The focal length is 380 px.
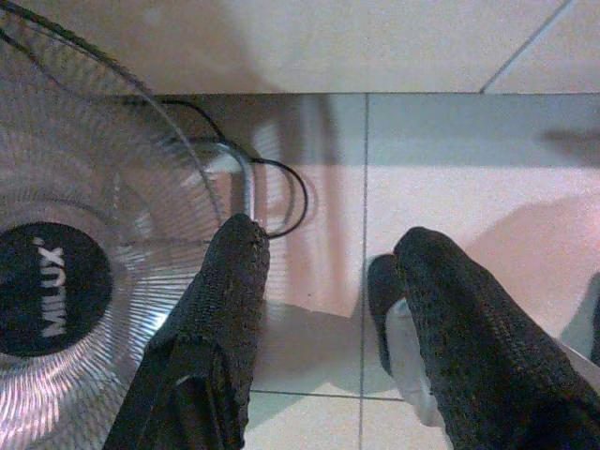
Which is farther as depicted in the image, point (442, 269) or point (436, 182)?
point (436, 182)

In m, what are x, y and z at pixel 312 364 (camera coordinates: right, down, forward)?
(0.018, 0.230, 0.628)

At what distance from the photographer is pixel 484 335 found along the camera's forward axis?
6.5 cm

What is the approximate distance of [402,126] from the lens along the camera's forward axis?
621 mm

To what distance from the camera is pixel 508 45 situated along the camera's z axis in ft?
1.303

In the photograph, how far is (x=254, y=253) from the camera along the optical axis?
89 mm

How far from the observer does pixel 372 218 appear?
2.052 feet

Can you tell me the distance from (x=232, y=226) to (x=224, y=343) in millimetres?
39

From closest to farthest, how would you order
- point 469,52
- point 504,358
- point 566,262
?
point 504,358
point 469,52
point 566,262

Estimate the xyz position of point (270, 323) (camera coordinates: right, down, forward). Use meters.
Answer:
(-0.053, 0.164, 0.635)

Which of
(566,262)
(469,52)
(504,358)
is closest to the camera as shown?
(504,358)

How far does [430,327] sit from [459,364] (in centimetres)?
1.3

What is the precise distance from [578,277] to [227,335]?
709mm

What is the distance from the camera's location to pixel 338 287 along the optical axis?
2.060ft

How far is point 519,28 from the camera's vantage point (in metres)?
0.366

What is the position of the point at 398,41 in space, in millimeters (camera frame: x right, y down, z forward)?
(104, -197, 404)

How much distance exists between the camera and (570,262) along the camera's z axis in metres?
0.605

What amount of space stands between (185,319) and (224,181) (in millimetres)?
587

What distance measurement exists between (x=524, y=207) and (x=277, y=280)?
1.380 ft

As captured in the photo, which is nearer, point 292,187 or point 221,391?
point 221,391

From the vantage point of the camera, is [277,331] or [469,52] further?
[277,331]

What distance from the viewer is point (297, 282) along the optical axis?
0.633 meters
